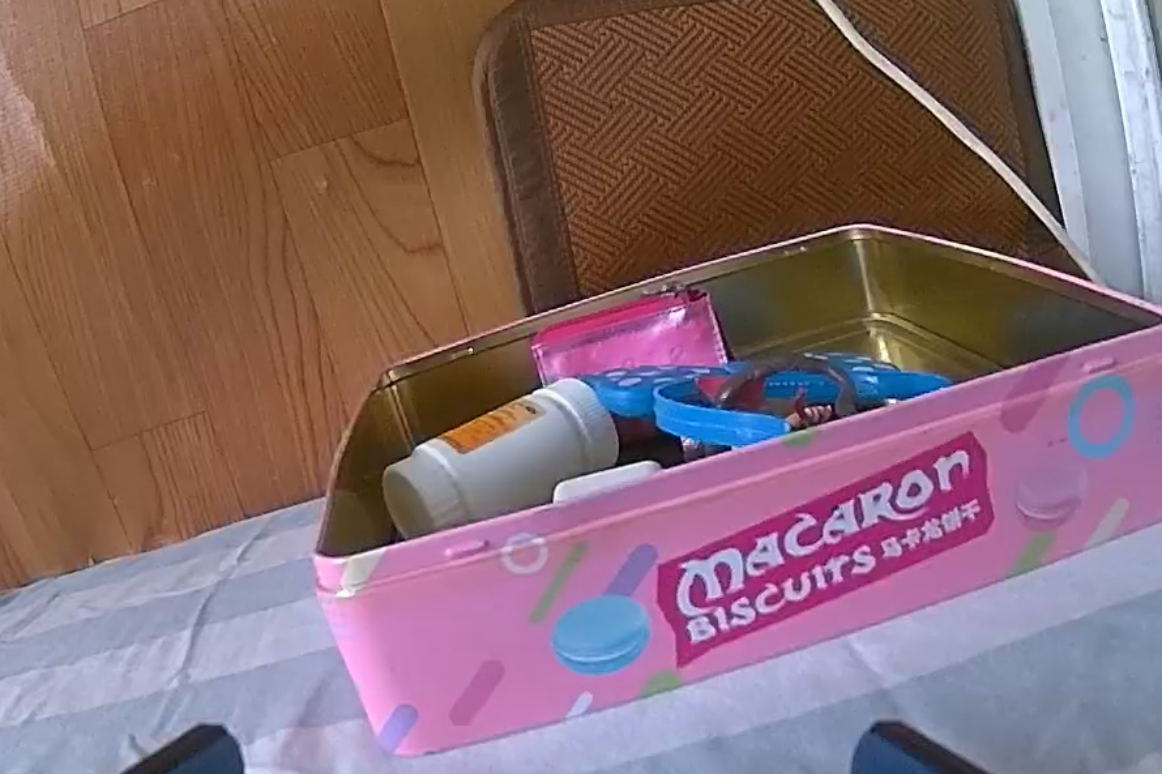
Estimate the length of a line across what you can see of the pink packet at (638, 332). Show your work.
Real span ≈ 9.8 cm
Edge pixels: (531, 343), (718, 325)
Span in pixels = √((718 - 531)² + (343 - 325)²) = 188 px
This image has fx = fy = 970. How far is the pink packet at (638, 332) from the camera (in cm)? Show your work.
Depth = focal length · real span / span in pixels = 970 · 9.8 / 188 = 50.6 cm
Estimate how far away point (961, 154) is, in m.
0.573
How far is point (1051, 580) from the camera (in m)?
0.284
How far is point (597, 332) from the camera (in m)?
0.489
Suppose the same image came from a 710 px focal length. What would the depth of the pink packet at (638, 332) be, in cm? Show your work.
Depth = focal length · real span / span in pixels = 710 · 9.8 / 188 = 37.0 cm
